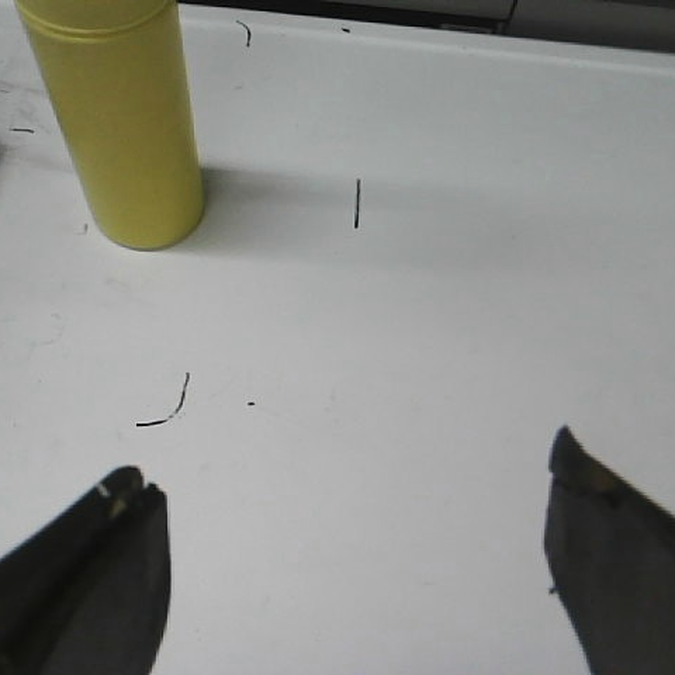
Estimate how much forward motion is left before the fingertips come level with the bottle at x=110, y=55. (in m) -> 0.195 m
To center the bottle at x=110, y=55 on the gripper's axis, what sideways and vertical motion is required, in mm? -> left: 94 mm / up: 72 mm
